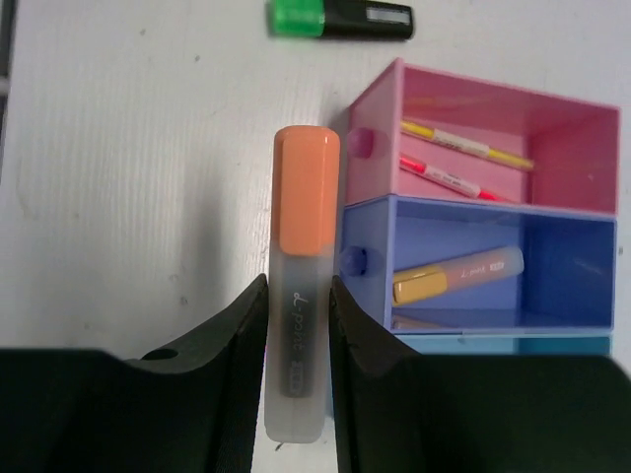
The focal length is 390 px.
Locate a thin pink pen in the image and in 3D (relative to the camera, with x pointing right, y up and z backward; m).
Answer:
[449,177], at (0.100, 0.048, -0.288)

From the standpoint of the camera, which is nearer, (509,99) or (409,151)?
(509,99)

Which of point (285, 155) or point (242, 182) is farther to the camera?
point (242, 182)

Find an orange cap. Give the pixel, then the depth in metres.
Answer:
(304, 197), 0.127 metres

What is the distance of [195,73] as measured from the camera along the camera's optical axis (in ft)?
0.811

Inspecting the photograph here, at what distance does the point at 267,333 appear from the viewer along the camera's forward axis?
5.22 inches

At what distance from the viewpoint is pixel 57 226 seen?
0.225 metres

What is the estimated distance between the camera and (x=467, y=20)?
30.4 cm

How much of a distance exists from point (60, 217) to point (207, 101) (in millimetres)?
113

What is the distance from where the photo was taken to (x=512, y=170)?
309 mm

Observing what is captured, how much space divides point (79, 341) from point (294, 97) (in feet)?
0.676

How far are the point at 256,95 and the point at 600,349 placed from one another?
0.929 feet

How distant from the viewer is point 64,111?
22.7 cm

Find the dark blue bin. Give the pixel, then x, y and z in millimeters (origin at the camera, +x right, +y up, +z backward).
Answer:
(370, 227), at (32, 9, -227)

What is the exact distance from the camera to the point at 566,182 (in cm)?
28.4

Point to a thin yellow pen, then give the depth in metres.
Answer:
(463, 144), 0.290 metres

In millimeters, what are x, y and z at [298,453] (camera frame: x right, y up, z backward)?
(-12, -145, -262)

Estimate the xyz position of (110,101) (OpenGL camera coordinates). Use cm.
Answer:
(-12.5, 8.6, -23.4)

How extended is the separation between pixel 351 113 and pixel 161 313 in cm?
18.6

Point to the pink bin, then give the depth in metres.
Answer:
[380, 118], 0.223 metres

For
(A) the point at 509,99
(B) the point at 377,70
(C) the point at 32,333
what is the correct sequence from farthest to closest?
(B) the point at 377,70 > (A) the point at 509,99 > (C) the point at 32,333

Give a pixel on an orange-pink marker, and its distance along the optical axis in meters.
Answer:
(458, 277), 0.279 meters

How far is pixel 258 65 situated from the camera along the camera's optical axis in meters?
0.258
